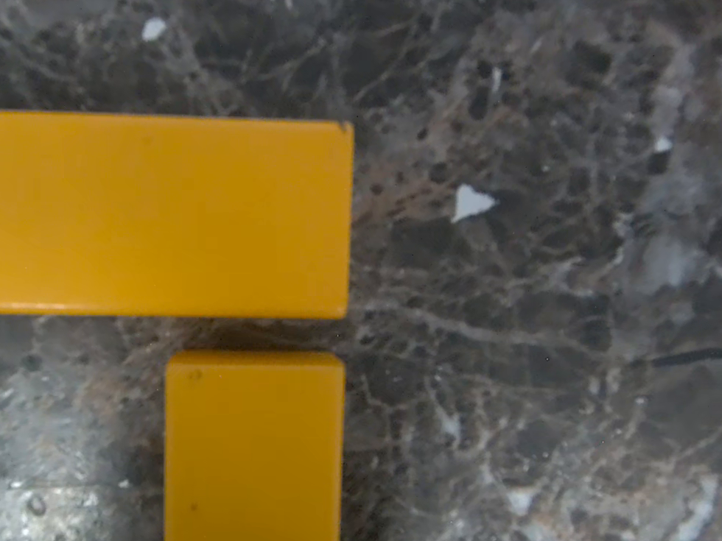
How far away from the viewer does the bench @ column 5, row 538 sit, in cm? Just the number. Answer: 8.0
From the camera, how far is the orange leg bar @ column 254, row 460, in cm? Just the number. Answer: 7.8
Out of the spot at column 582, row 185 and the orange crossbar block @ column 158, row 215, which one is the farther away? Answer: spot at column 582, row 185
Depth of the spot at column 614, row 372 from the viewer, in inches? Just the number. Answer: 4.4
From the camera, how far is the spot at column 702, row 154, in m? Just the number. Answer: 0.116
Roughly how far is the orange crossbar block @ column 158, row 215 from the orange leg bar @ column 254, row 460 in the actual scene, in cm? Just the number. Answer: 4.0
